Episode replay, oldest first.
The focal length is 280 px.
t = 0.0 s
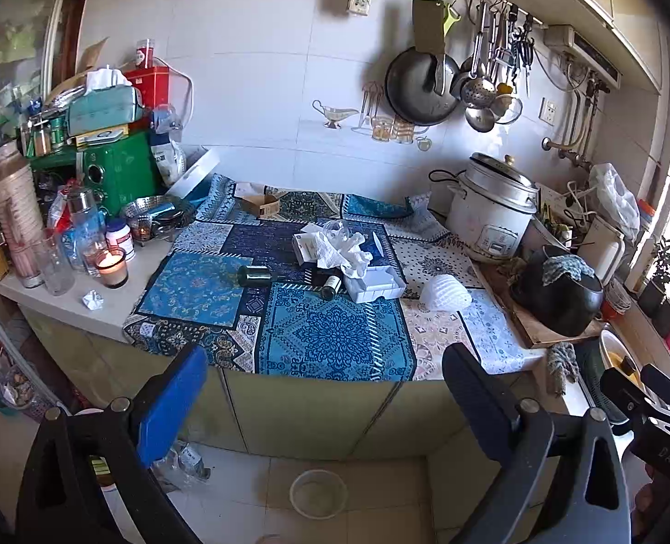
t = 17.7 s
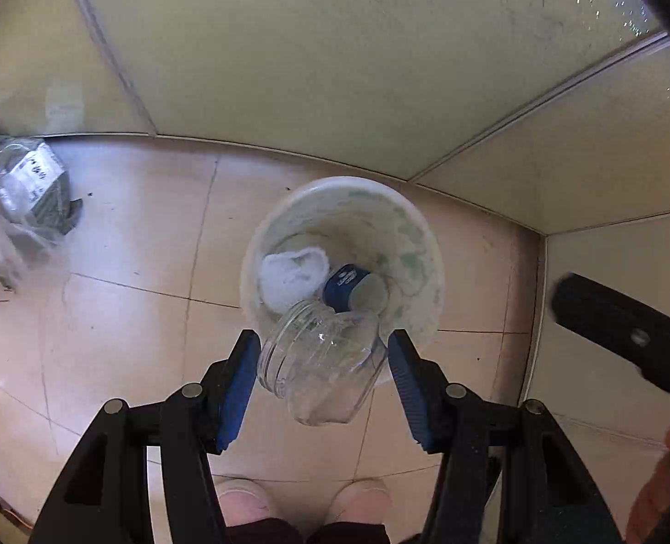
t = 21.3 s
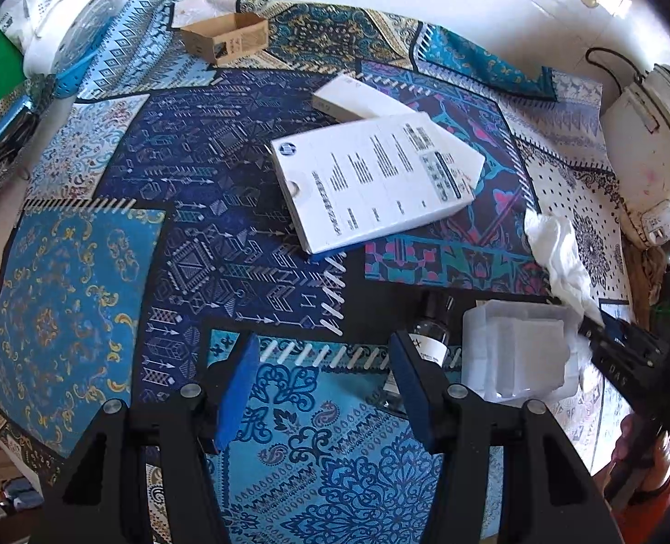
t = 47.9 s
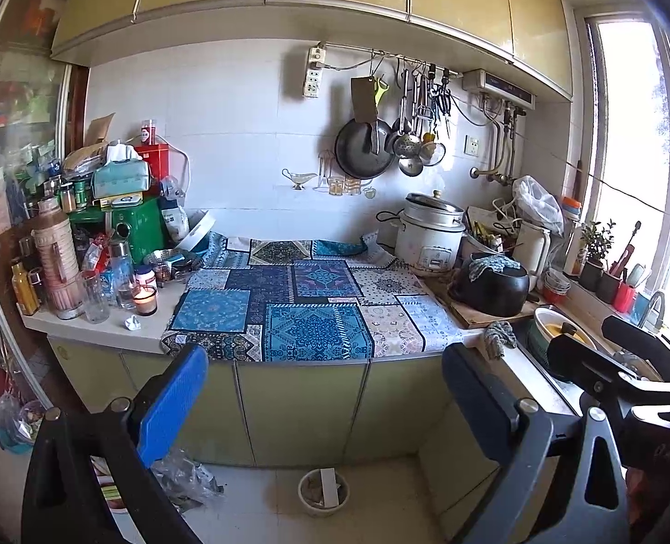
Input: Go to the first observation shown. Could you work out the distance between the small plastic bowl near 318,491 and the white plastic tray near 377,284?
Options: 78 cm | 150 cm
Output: 78 cm
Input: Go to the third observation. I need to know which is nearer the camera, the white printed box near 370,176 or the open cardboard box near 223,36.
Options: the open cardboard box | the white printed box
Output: the white printed box
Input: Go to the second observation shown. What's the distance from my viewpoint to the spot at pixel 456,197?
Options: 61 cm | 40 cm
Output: 40 cm
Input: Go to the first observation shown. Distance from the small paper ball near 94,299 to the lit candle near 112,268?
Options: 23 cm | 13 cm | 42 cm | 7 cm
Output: 7 cm
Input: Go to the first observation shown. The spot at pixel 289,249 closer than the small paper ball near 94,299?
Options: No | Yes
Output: No
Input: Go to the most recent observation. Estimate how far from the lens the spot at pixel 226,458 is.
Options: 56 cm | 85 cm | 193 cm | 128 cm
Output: 85 cm
